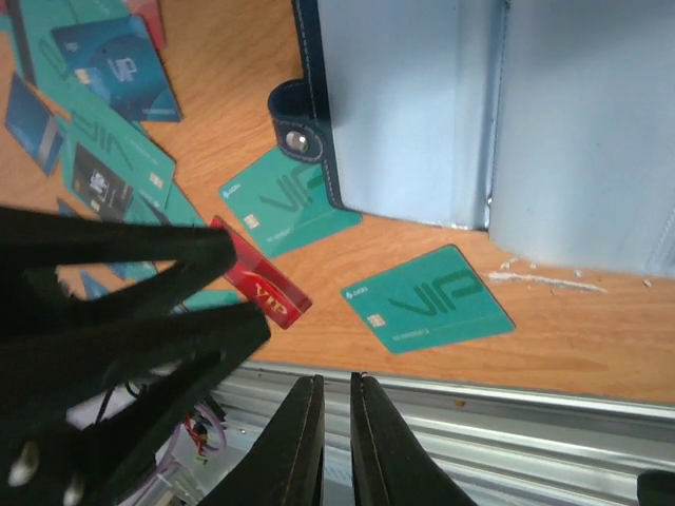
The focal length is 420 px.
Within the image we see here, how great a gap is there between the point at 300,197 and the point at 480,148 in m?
0.10

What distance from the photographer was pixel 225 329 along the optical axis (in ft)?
0.36

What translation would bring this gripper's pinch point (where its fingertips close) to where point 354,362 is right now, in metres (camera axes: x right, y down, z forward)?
(0.013, 0.043, 0.190)

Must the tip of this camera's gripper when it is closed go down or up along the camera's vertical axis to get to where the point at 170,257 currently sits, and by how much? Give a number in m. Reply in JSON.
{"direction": "up", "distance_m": 0.031}

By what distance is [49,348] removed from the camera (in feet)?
0.29

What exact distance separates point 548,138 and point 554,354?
112mm

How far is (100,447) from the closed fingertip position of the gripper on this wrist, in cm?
7.3

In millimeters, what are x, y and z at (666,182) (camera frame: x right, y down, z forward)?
(94, -19, 117)

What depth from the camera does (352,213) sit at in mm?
205

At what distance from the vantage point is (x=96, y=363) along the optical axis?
90 millimetres

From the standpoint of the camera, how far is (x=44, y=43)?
0.25 meters

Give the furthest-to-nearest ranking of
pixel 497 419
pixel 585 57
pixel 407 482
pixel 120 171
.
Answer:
pixel 120 171, pixel 497 419, pixel 585 57, pixel 407 482

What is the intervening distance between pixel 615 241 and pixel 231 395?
1.339 feet

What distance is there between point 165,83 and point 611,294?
0.758 ft

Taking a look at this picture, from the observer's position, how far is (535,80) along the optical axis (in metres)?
0.12

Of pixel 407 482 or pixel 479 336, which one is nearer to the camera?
pixel 407 482

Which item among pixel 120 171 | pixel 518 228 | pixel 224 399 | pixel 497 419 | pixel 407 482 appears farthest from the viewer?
pixel 224 399

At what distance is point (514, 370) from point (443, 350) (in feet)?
0.12

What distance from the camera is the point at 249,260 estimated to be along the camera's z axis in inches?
10.92

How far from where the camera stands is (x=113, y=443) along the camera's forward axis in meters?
0.12

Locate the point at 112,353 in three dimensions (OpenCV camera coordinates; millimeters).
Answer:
(-50, 23, 92)

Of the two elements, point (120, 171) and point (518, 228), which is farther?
point (120, 171)

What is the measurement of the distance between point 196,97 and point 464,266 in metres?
0.16

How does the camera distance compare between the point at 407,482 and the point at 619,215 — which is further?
the point at 619,215

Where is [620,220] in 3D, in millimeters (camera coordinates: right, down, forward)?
(89, -9, 128)

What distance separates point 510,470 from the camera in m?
0.26

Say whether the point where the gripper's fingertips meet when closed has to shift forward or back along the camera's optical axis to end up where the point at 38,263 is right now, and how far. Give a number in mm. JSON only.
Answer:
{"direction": "forward", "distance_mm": 20}
